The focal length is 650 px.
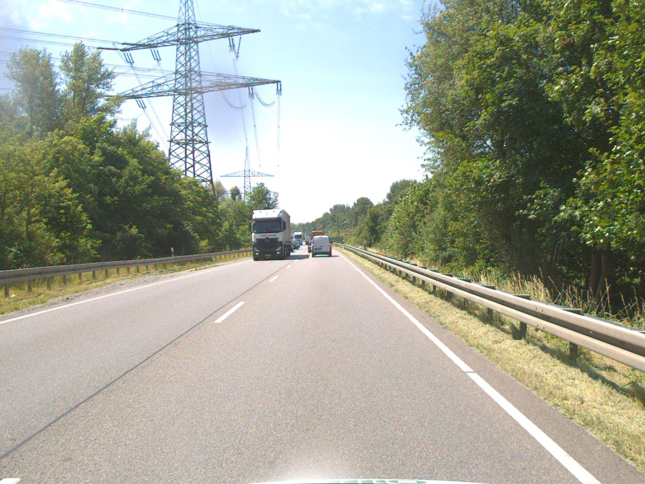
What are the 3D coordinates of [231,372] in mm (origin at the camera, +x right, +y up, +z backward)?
(-1045, -1432, -7536)

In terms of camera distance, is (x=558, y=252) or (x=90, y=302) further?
(x=558, y=252)

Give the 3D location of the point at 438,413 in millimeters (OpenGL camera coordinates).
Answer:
(1034, -1458, -5787)

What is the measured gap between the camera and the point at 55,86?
2154 inches

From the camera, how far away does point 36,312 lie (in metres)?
13.8

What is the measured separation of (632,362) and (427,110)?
2116cm

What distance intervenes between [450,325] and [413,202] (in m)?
31.0

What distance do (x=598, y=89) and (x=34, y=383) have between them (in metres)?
12.9

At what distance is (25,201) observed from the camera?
30398 mm

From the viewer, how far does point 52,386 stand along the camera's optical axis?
694 centimetres

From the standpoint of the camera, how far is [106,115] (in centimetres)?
5854

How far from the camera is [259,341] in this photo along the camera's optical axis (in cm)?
983

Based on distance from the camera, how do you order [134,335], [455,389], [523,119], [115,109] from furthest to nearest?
[115,109], [523,119], [134,335], [455,389]

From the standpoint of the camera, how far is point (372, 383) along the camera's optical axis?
698 cm

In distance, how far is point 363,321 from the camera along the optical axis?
12425mm

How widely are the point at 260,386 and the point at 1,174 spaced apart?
2451cm

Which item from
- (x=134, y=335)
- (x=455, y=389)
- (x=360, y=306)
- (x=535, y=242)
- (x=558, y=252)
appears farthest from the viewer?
(x=558, y=252)

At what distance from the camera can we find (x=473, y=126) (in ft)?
65.0

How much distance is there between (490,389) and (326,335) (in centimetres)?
405

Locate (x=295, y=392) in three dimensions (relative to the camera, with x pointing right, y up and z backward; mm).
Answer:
(-273, -1442, -6579)

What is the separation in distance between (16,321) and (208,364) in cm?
596

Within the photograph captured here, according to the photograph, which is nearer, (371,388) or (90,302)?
(371,388)
